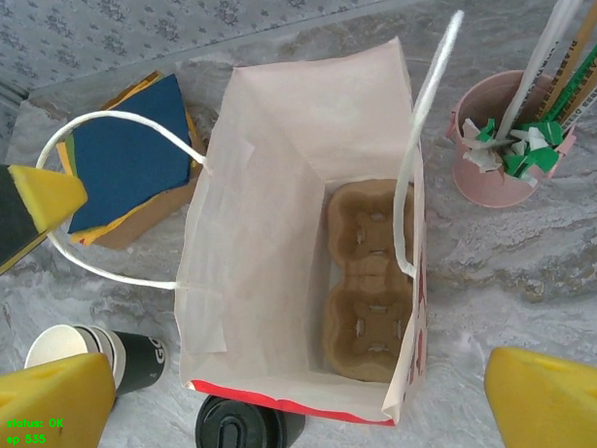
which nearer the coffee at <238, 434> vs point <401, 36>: the coffee at <238, 434>
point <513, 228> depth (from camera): 16.2 in
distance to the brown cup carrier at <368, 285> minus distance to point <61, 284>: -7.5 in
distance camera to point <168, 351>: 20.1 in
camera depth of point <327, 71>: 9.9 in
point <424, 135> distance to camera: 18.7 in
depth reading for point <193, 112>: 24.3 in
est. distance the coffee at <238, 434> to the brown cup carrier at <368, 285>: 7.7 in
